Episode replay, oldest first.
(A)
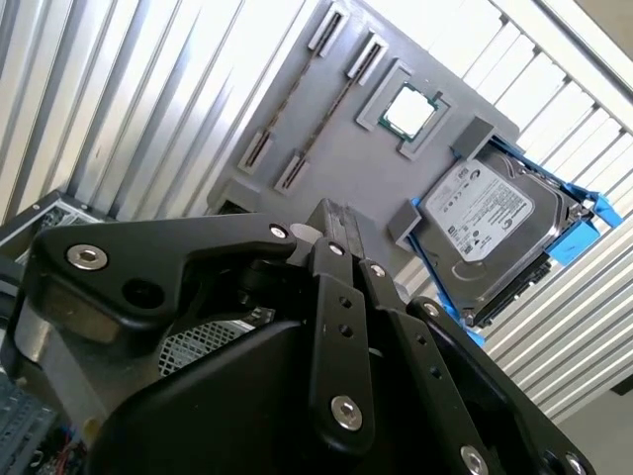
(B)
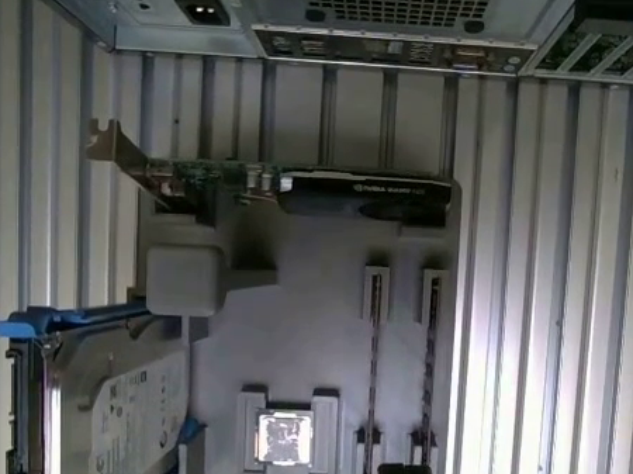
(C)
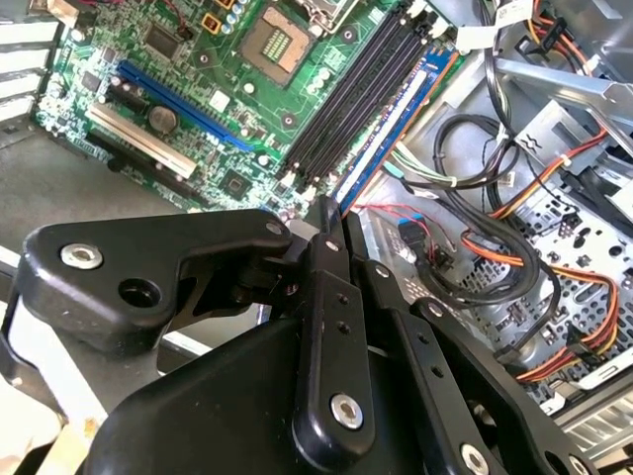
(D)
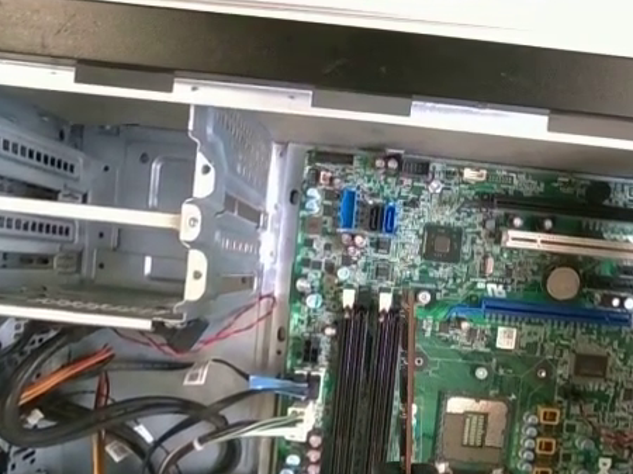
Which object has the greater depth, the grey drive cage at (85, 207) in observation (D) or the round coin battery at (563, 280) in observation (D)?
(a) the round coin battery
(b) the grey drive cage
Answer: (a)
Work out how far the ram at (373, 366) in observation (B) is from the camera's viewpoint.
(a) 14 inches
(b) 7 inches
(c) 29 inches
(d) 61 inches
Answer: (a)
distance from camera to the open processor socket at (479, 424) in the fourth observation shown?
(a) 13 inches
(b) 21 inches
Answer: (a)
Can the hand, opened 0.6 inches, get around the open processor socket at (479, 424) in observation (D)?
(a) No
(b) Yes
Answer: (a)
